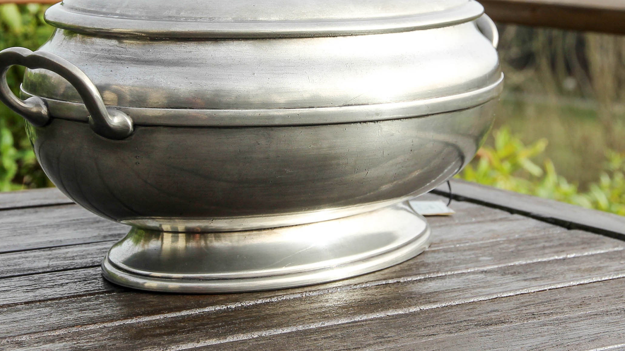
[INFO] the pewter tureen at (x=260, y=104) camera distance: 687 millimeters
[INFO] distance camera to the scrolled handle at (x=39, y=105): 726 millimeters
